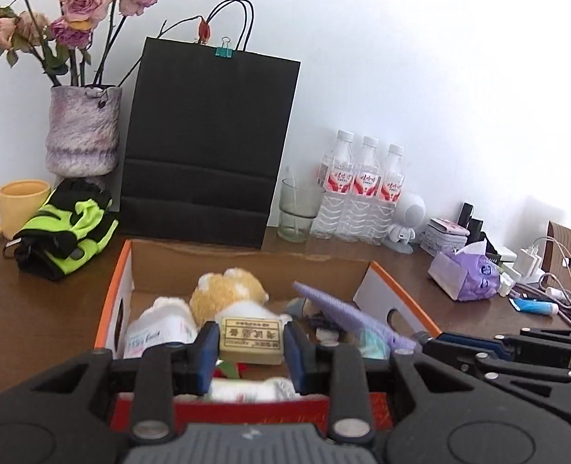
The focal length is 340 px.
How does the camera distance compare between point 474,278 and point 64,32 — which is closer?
point 64,32

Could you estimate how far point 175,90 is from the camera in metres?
0.480

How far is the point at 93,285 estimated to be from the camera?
0.381 metres

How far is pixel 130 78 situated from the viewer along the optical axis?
20.65 inches

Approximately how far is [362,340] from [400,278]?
0.354 m

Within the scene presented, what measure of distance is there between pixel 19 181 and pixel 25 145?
0.124 metres

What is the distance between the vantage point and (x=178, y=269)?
395 millimetres

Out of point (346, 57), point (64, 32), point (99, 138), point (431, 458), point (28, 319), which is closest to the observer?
point (431, 458)

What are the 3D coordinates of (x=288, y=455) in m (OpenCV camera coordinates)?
(0.001, 0.039, 0.051)

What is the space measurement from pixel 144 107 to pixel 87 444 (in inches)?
20.36

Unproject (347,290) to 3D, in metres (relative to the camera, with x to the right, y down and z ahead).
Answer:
(0.090, 0.083, 0.481)

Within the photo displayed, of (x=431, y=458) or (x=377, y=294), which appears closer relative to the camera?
(x=431, y=458)

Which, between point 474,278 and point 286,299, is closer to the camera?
point 286,299

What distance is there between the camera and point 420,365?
8.8cm

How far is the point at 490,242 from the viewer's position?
34.60 inches

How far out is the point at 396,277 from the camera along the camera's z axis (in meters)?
0.622

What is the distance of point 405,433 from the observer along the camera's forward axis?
0.056 metres

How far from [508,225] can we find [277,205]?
785 millimetres

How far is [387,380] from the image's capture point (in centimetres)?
9.2

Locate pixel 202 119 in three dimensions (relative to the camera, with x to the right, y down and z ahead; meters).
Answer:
(-0.127, -0.176, 0.505)

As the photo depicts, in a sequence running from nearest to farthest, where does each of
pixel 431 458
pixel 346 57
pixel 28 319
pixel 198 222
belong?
1. pixel 431 458
2. pixel 28 319
3. pixel 198 222
4. pixel 346 57

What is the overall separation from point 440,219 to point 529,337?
0.680 meters

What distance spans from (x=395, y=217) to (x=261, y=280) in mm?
432
